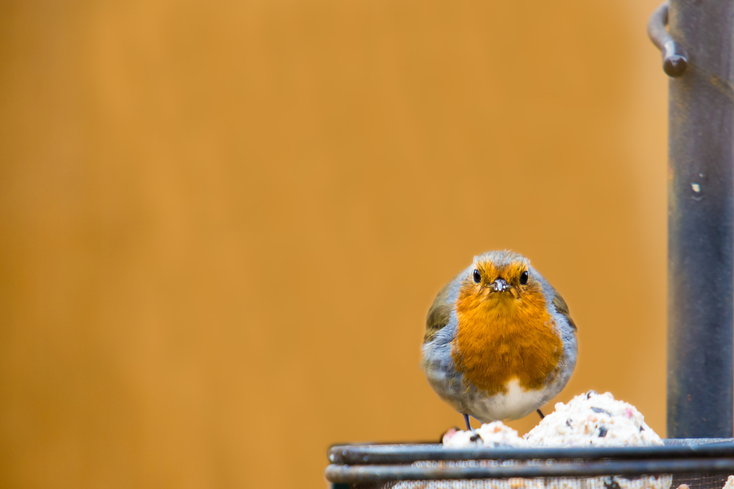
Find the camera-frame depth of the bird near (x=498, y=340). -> roughly 18.9 in
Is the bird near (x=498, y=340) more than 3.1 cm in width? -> yes
